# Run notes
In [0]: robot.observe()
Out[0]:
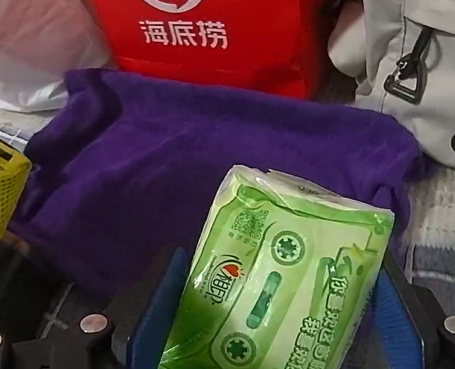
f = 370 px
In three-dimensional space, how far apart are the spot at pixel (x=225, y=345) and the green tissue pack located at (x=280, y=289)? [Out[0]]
2.2 cm.
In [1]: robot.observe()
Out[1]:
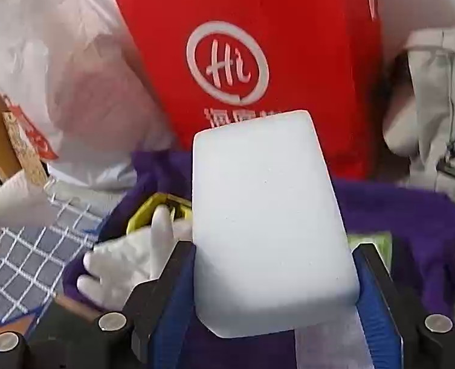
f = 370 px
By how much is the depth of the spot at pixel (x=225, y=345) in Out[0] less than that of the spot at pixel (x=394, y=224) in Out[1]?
21.3 cm.
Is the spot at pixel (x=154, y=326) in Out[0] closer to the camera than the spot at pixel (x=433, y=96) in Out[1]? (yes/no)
Yes.
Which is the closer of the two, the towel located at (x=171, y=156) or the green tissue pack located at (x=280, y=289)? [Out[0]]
The green tissue pack.
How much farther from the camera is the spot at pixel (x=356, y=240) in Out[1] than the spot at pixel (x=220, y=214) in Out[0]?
18.9 cm.
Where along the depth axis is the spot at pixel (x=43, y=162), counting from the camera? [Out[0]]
34.0 cm.
